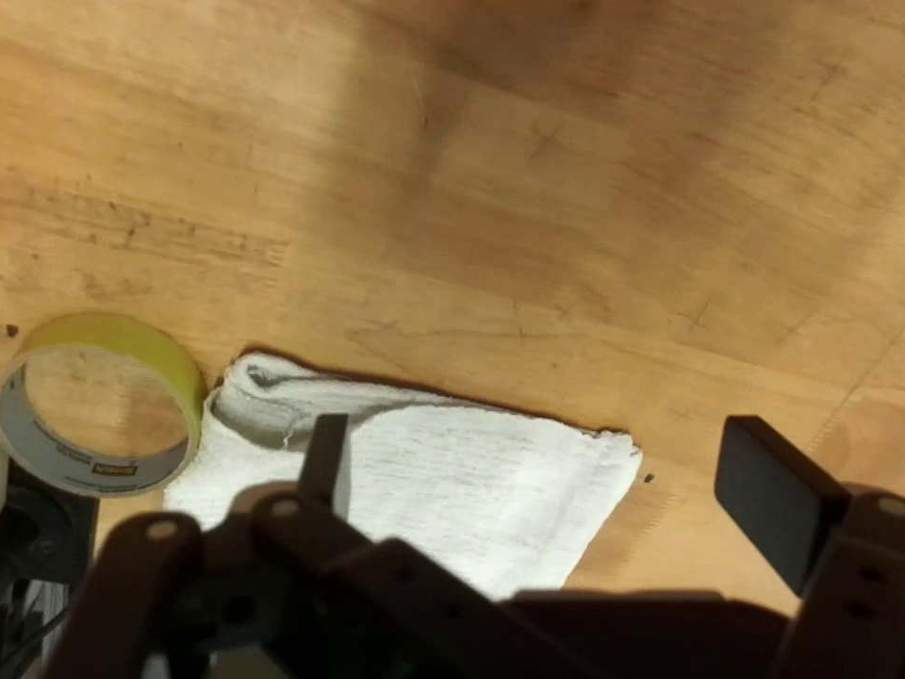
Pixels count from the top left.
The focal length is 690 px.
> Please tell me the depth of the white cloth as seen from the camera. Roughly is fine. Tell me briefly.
Looks like 338 mm.
